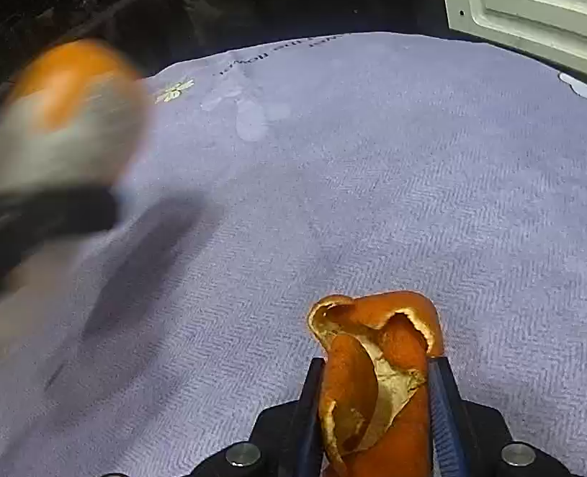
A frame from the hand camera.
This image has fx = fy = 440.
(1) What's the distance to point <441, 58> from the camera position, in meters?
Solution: Close to 0.249 meters.
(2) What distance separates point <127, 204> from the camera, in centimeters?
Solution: I'd estimate 25.9 centimeters.
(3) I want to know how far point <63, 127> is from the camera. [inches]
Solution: The camera is 5.3 inches from point <63, 127>.
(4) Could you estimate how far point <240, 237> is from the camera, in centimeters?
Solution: About 19.8 centimeters from the camera.
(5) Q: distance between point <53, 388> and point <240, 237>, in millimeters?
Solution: It's about 117 millimeters.
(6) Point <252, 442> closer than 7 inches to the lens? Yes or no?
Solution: yes
